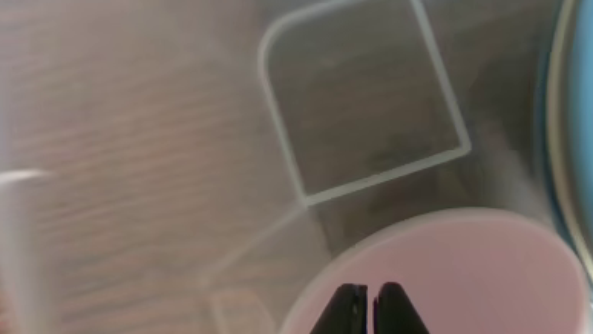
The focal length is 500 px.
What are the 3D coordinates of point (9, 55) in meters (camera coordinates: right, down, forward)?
(-0.125, -0.050, 0.233)

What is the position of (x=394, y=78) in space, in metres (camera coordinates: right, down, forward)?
(0.040, -0.035, 0.196)

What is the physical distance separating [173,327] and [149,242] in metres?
0.036

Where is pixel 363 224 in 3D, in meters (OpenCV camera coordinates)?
(0.027, 0.023, 0.199)

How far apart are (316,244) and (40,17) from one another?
15.7cm

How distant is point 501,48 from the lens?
7.33 inches

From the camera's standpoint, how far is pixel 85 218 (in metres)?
0.225

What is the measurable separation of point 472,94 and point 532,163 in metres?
0.035

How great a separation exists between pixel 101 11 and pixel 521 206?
19.4 centimetres

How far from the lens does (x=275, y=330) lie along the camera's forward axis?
8.12 inches

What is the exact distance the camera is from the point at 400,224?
7.68 inches

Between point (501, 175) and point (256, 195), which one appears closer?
point (501, 175)

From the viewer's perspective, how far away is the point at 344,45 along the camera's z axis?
0.200 metres

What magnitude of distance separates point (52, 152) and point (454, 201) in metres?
0.171

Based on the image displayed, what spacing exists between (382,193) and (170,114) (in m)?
0.095

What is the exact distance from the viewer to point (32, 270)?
0.753 ft

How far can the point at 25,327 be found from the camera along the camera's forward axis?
0.230 metres

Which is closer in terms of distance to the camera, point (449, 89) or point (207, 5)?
point (449, 89)

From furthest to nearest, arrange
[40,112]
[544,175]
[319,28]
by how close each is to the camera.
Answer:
[40,112] > [319,28] > [544,175]

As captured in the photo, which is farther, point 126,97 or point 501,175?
point 126,97

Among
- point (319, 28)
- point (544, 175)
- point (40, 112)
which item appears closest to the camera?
point (544, 175)

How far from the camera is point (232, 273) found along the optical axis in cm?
21.0

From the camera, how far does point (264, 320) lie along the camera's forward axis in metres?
0.208
